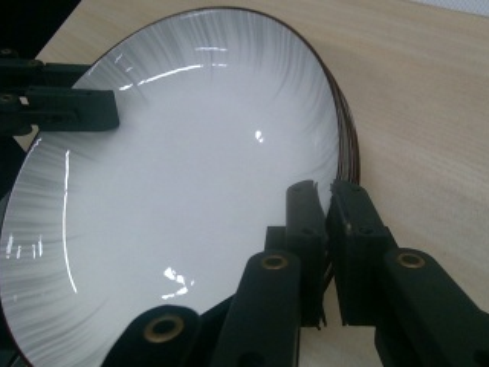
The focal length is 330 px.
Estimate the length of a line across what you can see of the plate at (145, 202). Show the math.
Actual size ≈ 20.1 cm
Edge pixels: (6, 318), (310, 48)
Size in the image = √((310 − 6)² + (318 − 48)²) = 407 px
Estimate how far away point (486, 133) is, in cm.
14.8
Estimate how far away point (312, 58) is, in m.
0.156
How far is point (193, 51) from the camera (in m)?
0.193
